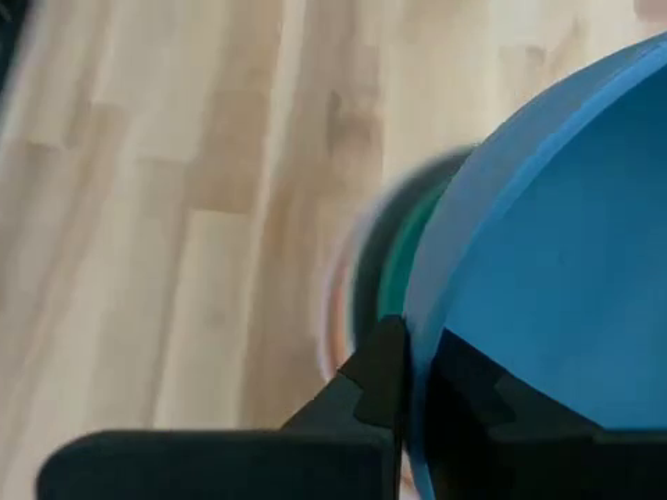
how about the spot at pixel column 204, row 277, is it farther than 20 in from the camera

No.

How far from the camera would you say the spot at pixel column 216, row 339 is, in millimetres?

299 mm.

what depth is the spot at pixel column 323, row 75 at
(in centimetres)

35.9 cm.

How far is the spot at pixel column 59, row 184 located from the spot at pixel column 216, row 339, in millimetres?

157 mm.

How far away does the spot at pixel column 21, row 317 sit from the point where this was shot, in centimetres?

29.8 cm.

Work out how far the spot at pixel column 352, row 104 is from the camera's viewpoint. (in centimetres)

35.3 cm.

